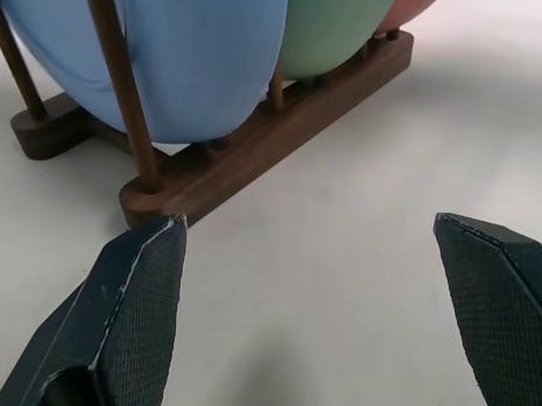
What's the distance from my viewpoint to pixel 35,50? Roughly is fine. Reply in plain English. Seen from the camera, pixel 35,50 lies at a depth of 205 mm.
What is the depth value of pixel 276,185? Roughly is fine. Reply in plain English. The camera is separated from pixel 276,185 by 210 mm.
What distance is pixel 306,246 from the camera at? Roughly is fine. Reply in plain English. Measured from the camera, pixel 306,246 is 180 mm away.
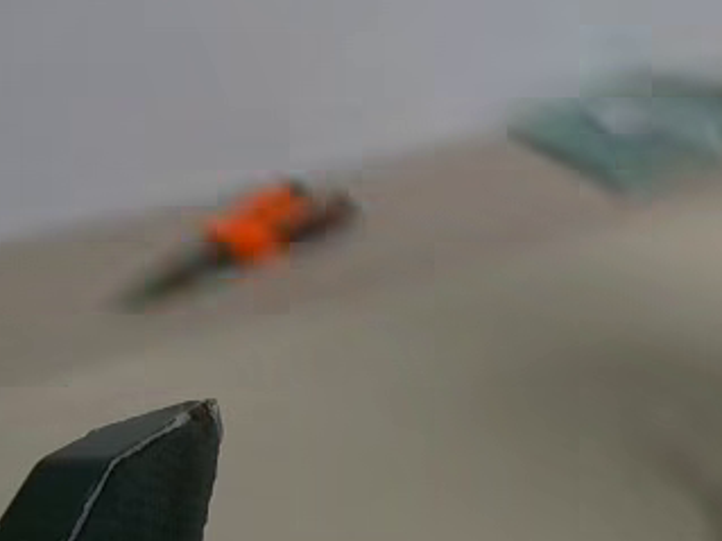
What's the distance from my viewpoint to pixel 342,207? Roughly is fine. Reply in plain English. Seen from the camera, pixel 342,207 lies at a depth of 568 mm.
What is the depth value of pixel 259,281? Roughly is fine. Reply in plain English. The camera is separated from pixel 259,281 by 489 mm.
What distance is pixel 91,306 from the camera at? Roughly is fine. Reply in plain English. Measured from the camera, pixel 91,306 is 482 mm away.
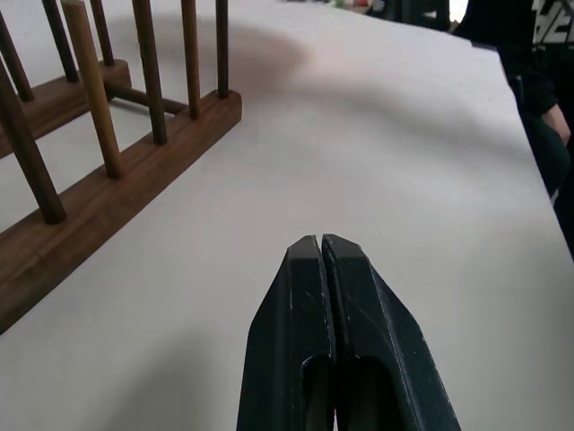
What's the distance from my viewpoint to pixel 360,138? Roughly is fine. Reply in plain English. Seen from the camera, pixel 360,138 lies at a depth of 266 mm.
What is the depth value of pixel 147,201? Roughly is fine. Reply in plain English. The camera is separated from pixel 147,201 by 193 mm.
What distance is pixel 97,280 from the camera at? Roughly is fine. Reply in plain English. Measured from the camera, pixel 97,280 is 154 mm away.
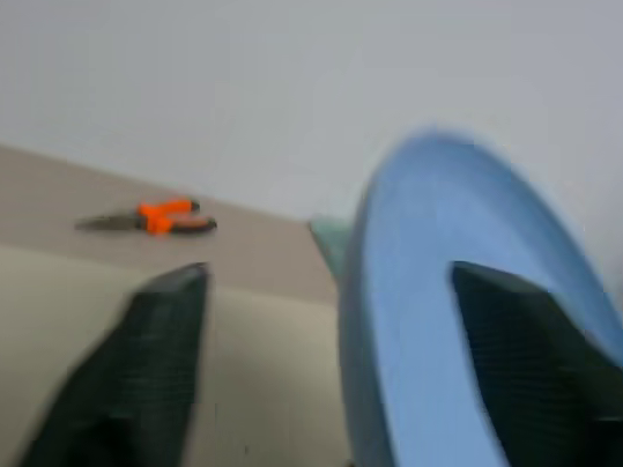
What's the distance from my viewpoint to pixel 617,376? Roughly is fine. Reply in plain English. Seen from the camera, pixel 617,376 lies at a depth of 66 mm.
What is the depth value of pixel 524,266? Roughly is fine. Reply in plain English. The camera is separated from pixel 524,266 by 242 mm.
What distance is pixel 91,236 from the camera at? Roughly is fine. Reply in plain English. Measured from the camera, pixel 91,236 is 414 mm away.
